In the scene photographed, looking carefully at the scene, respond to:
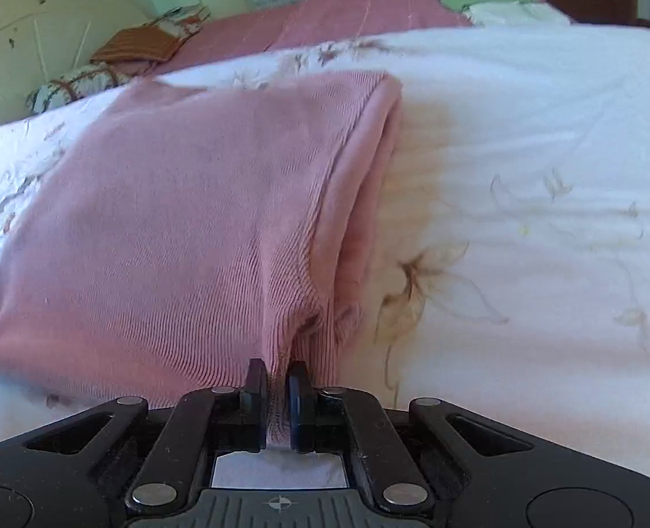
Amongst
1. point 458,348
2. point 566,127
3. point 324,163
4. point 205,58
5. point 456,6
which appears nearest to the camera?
point 458,348

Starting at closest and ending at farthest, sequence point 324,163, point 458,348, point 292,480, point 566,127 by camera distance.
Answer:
1. point 292,480
2. point 458,348
3. point 324,163
4. point 566,127

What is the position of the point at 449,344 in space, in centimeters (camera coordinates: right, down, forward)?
(5.1, 3.2, 16.8)

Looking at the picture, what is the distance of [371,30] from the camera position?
109.4 cm

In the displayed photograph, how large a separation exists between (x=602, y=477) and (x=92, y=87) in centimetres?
162.2

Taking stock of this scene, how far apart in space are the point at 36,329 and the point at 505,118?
30.6 centimetres

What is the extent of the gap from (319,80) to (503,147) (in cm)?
12.3

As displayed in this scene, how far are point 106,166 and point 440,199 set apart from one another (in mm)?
197

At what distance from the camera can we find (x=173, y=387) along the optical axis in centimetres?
14.9

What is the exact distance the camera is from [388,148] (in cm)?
24.3

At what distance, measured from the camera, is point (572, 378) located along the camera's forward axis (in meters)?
0.144

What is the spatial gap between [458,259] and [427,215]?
3.4 cm

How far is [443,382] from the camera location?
158mm

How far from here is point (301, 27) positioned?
1244 mm

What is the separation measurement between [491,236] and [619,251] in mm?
70

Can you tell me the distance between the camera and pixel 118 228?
198 mm

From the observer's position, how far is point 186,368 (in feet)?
0.500

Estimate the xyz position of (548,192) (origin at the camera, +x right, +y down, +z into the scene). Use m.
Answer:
(0.123, -0.039, 0.210)

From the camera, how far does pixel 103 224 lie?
0.661 feet

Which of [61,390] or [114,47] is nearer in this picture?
[61,390]

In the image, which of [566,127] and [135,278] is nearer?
[135,278]

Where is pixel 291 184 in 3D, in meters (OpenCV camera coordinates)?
(-0.015, -0.036, 0.190)

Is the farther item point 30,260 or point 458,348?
point 30,260
